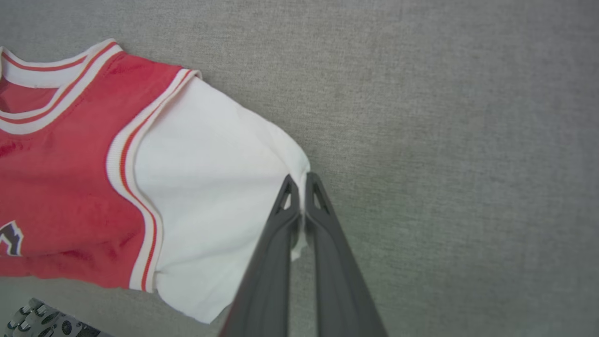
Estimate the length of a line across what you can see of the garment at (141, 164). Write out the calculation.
Real size ≈ 15.3 cm
Opposite edges: (114, 286), (165, 64)
Apparent size = √((165 - 114)² + (286 - 64)²) = 228 px
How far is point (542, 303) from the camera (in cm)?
11.4
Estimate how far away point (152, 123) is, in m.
0.140
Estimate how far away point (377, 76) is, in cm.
13.4
